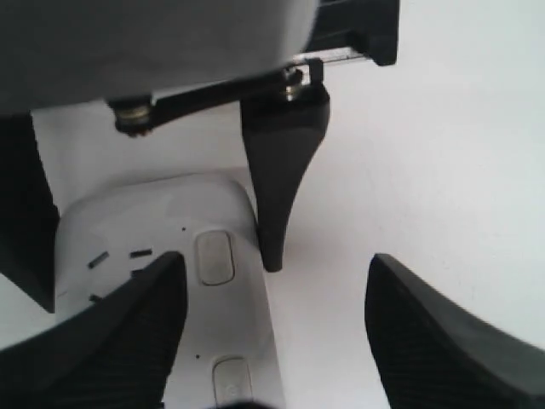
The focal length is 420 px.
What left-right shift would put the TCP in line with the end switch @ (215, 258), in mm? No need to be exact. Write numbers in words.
Left by twenty-one millimetres.
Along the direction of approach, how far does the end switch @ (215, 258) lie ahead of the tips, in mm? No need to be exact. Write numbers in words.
Thirty-one millimetres.
